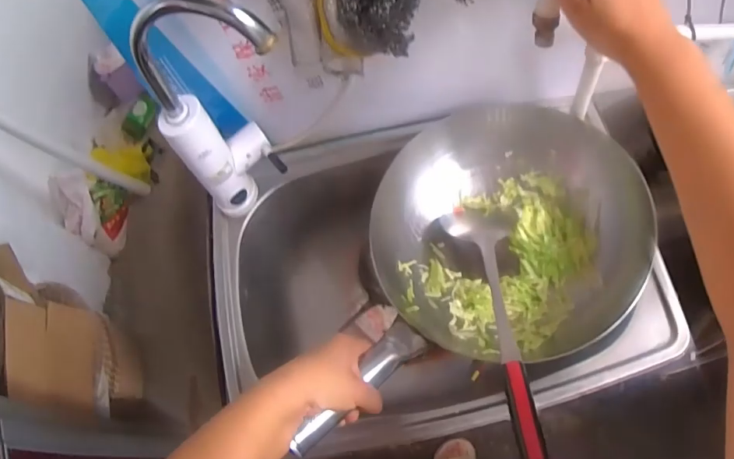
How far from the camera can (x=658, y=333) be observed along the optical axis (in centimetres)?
45.8

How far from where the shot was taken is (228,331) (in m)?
0.544

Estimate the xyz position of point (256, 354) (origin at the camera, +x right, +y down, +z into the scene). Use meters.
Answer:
(-0.147, 0.157, 0.590)

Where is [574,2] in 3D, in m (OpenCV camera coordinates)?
(0.119, -0.138, 0.247)

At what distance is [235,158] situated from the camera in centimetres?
53.9

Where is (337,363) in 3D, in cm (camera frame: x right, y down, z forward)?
(-2.9, 11.2, 39.8)

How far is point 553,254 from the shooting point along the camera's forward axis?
554mm

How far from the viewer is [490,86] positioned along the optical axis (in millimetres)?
614

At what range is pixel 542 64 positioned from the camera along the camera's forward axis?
1.862ft

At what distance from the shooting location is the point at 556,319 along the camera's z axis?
509 mm

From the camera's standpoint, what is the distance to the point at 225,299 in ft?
1.842

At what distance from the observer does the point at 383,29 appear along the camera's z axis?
1.306 ft
